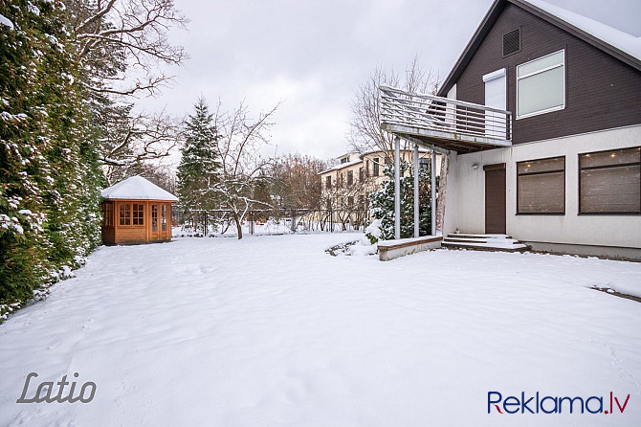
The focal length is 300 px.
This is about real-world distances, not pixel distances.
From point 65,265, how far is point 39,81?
10.5 ft

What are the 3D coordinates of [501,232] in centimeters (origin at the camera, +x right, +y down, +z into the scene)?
(550, 57, 907)

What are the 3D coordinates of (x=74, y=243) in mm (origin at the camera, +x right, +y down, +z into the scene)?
(-4974, 608, 6039)

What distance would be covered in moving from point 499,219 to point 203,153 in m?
19.0

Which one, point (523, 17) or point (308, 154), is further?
point (308, 154)

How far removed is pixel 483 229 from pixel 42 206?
34.1 ft

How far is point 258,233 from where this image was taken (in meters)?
16.2

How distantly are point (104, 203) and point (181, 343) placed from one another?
1266 cm

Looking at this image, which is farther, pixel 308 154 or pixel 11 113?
pixel 308 154

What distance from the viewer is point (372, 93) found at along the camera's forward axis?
15.4 metres

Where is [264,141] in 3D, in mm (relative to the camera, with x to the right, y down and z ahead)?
(-2460, -3175, 13148)

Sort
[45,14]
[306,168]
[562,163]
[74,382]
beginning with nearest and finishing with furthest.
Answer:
[74,382] < [45,14] < [562,163] < [306,168]

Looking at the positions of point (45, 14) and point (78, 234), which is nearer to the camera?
point (45, 14)

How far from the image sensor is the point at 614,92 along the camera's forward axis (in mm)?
7125

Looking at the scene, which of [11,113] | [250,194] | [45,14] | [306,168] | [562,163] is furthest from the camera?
[306,168]

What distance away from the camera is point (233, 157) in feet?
44.3

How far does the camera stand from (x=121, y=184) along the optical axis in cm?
1301

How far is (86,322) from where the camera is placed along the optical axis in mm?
3287

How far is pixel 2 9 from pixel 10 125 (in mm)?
1345

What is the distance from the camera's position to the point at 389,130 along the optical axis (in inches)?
290

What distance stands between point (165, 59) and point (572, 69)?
13300 mm

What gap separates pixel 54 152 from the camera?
523cm

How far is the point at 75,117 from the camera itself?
5.87 meters
